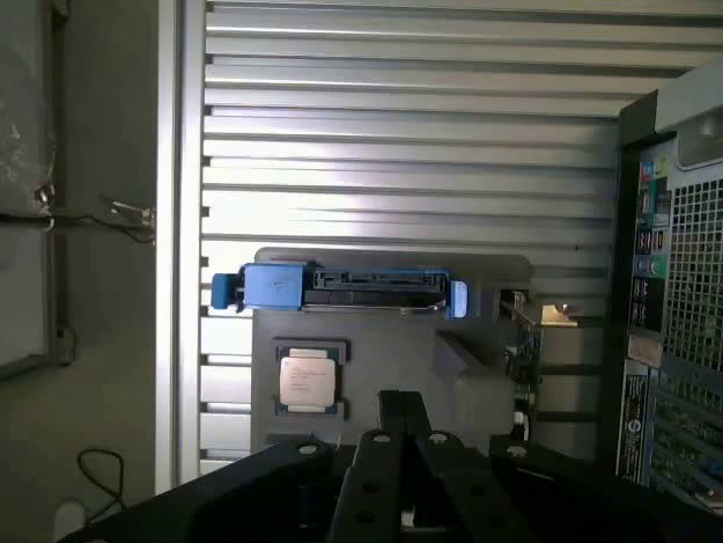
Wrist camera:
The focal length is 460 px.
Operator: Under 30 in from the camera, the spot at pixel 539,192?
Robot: yep
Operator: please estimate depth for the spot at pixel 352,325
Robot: 14.2 in
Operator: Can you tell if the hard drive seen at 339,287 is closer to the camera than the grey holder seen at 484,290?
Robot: yep
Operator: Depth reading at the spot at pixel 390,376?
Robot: 14.2 in
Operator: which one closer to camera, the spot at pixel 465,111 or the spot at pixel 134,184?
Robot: the spot at pixel 465,111
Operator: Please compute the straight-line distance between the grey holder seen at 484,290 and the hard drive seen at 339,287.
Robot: 7.2 in
